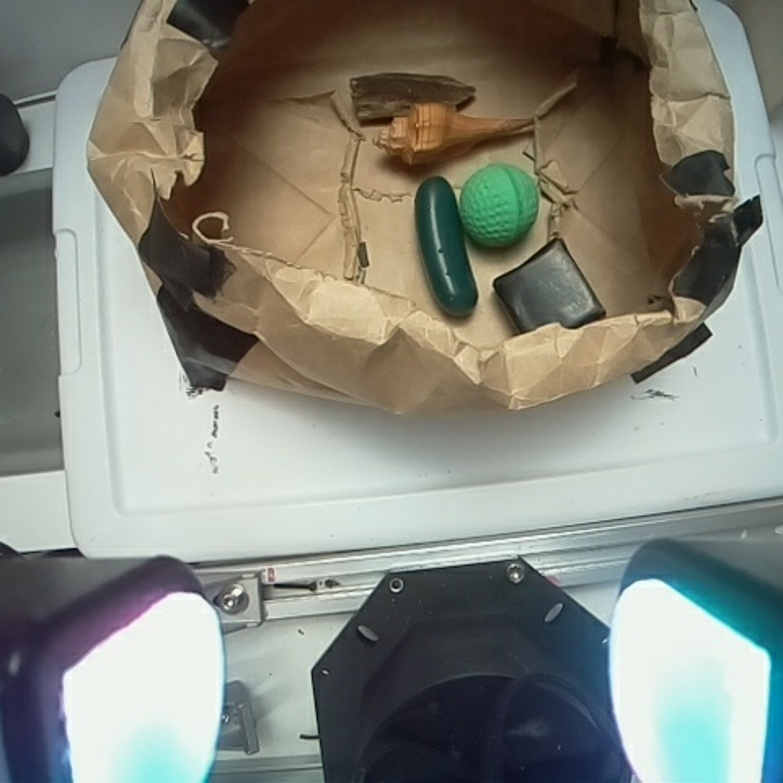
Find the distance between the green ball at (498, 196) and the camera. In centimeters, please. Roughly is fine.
28
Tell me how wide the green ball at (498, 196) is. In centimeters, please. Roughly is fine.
4
